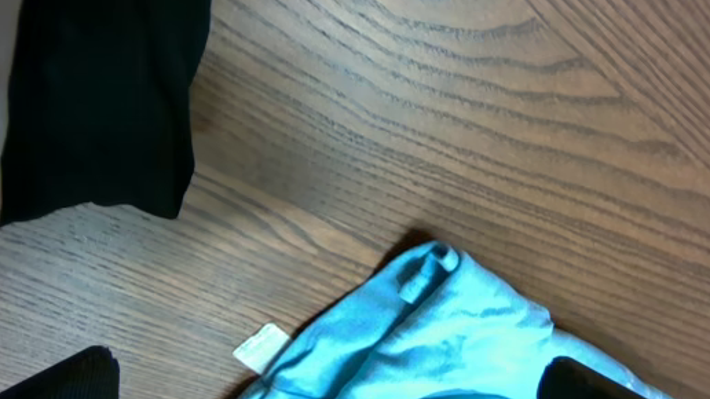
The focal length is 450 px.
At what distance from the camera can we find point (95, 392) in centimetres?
8.3

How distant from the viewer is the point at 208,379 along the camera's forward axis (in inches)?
8.65

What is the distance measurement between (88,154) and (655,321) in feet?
1.089

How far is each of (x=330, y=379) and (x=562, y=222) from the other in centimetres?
14.7

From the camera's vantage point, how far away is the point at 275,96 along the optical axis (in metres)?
0.178

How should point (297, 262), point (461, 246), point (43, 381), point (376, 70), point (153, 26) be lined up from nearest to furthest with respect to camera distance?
1. point (43, 381)
2. point (153, 26)
3. point (376, 70)
4. point (297, 262)
5. point (461, 246)

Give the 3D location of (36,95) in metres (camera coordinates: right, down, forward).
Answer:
(-0.071, -0.023, 0.096)

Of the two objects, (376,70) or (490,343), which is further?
(490,343)

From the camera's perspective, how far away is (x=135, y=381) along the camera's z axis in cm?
20.9

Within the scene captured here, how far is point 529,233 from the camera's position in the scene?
238 millimetres

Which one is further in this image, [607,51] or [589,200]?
[589,200]

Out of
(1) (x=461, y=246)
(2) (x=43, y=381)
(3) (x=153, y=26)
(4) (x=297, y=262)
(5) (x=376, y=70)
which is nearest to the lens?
(2) (x=43, y=381)

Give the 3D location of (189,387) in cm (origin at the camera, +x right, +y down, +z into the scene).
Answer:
(-8.4, 9.5, 21.9)

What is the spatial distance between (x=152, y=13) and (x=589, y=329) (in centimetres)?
28.9

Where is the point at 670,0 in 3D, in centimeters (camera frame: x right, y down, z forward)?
(14.2, -8.9, 21.0)

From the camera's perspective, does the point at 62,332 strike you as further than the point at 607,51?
No

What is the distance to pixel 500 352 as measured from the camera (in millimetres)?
216

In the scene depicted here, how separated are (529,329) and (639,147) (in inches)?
4.35

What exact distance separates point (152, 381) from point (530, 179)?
21.2 centimetres

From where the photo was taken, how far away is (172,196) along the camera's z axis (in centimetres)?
13.4

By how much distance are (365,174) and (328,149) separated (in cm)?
2.1

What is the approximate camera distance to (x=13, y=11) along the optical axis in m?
0.078

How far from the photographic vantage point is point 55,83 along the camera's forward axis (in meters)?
0.097
